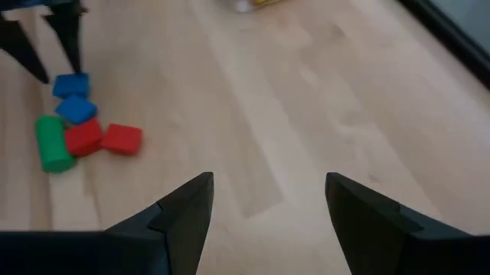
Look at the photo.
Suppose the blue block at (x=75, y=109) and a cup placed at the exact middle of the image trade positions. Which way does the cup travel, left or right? left
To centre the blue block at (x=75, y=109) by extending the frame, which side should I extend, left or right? left
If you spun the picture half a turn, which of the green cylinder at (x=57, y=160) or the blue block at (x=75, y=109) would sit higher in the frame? the green cylinder
